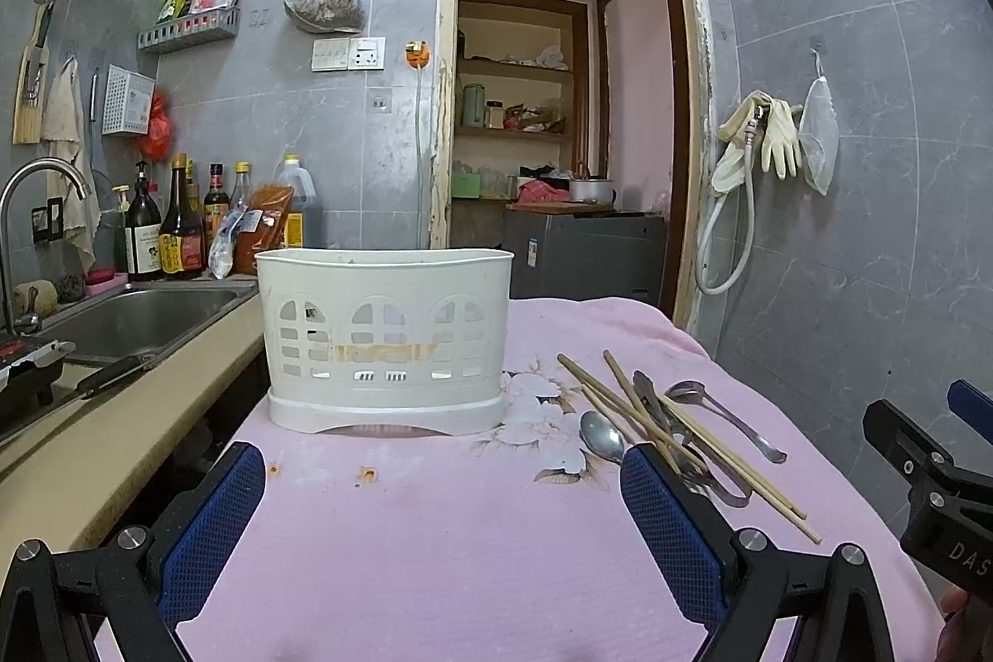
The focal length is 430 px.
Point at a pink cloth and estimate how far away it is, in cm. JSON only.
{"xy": [437, 586], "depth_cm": 17.4}
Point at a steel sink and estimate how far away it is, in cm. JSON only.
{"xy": [145, 321], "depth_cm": 70.5}
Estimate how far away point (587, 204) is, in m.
1.418
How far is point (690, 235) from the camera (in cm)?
101.2
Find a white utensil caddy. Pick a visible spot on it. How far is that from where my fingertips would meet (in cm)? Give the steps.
Where the fingertips would meet: at (437, 435), depth ≈ 13.1 cm
White utensil caddy: at (385, 342), depth ≈ 28.2 cm
Forward = object depth − fingertip depth = 28.2 − 13.1 = 15.1 cm
Right of the fingertips ≈ -3.5 cm
Down from the fingertips ≈ -2.2 cm
Distance = √(forward² + right² + down²) = √(15.1² + (-3.5)² + (-2.2)²) = 15.7 cm
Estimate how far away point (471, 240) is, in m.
2.289
